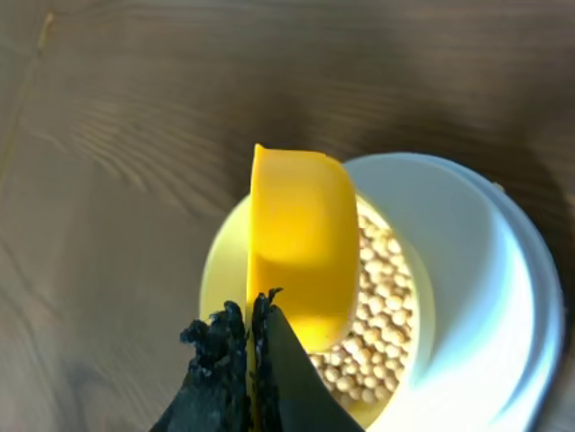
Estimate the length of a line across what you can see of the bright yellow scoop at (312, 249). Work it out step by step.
Actual size ≈ 3.2 cm
Opposite edges: (249, 247), (357, 252)
Size in pixels = √((357 − 249)² + (252 − 247)²) = 108 px
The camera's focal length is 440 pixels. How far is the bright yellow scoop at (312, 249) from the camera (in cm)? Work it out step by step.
Distance from the camera = focal length × actual size / size in pixels = 440 × 3.2 / 108 = 13.0 cm
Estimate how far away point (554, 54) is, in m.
0.217
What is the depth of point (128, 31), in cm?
57.1
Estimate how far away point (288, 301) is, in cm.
11.7
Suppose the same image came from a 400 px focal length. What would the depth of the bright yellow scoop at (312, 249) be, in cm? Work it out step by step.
Distance from the camera = focal length × actual size / size in pixels = 400 × 3.2 / 108 = 11.9 cm
